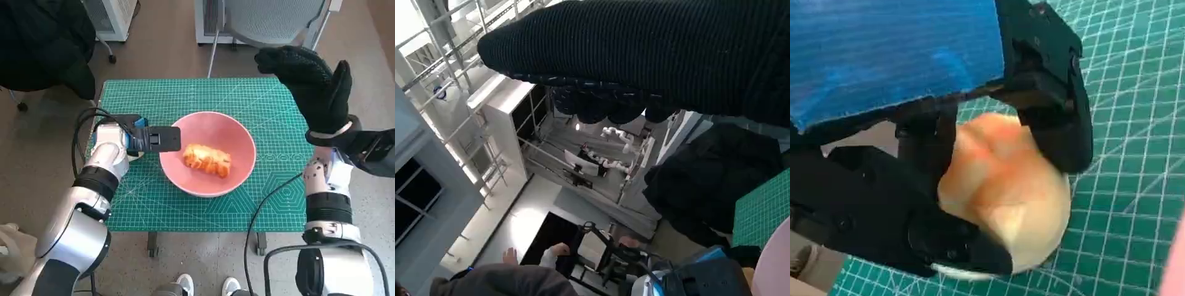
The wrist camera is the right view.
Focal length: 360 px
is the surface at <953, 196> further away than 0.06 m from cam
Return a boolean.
True
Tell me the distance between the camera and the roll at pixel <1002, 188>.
About 0.136 m.
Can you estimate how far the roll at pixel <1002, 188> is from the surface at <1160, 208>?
About 0.065 m.
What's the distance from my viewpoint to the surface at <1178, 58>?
About 0.180 m.
